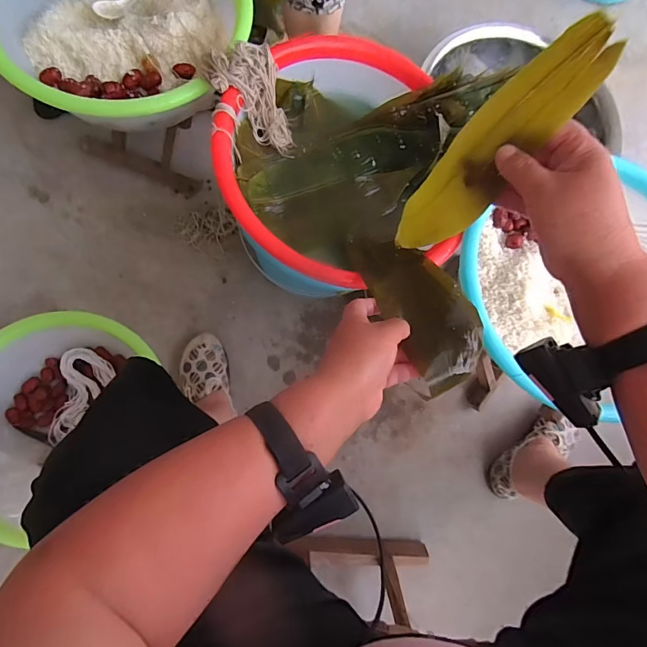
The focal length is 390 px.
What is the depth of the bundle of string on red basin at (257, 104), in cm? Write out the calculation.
Endpoints: (242, 42), (283, 155)
True size: about 17.1 cm
Size in the image = sqrt((283 - 242)^2 + (155 - 42)^2) = 120 px
Depth = focal length * true size / size in the image = 390 * 17.1 / 120 = 55.6 cm
